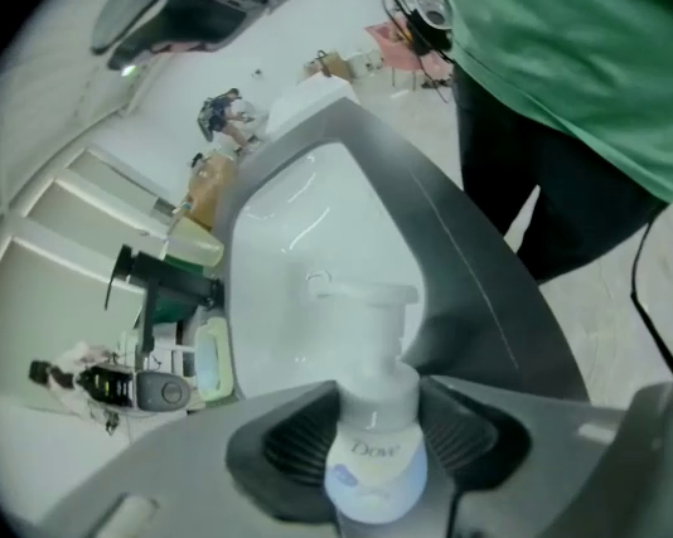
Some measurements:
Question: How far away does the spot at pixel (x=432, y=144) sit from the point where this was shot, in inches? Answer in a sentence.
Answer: From where the picture was taken, the spot at pixel (x=432, y=144) is about 46.3 in away.

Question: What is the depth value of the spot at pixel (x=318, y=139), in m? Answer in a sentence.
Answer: In this image, the depth of the spot at pixel (x=318, y=139) is roughly 0.373 m.

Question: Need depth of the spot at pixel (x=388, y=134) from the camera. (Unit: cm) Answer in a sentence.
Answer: The depth of the spot at pixel (x=388, y=134) is 27.5 cm.

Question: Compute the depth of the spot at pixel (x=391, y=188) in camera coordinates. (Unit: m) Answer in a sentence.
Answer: The spot at pixel (x=391, y=188) lies at roughly 0.233 m from the camera.

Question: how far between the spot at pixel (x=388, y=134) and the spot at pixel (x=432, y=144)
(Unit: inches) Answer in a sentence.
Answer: The vector from the spot at pixel (x=388, y=134) to the spot at pixel (x=432, y=144) has a length of 51.3 in.

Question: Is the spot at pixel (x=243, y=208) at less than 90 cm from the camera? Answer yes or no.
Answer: yes

